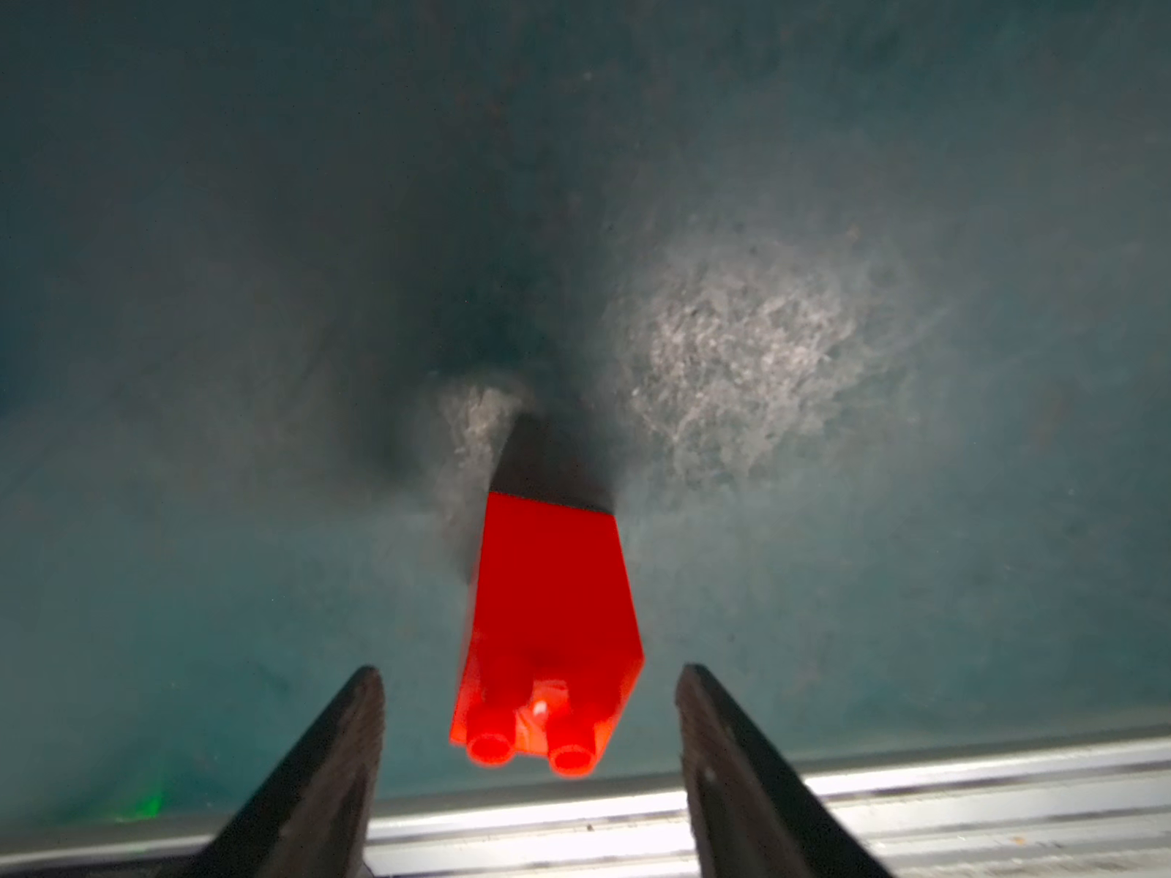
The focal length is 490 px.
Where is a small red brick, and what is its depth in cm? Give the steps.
Pixel: (547, 608)
Edges: (473, 626), (643, 655)
Size in pixels = sqrt((643 - 473)**2 + (655 - 626)**2) = 172 px
Physical size ~ 3.0 cm
Distance = focal length * physical size / size in pixels = 490 * 3.0 / 172 = 8.5 cm
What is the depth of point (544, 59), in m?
0.077
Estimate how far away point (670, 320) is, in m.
0.096
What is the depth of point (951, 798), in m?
0.171
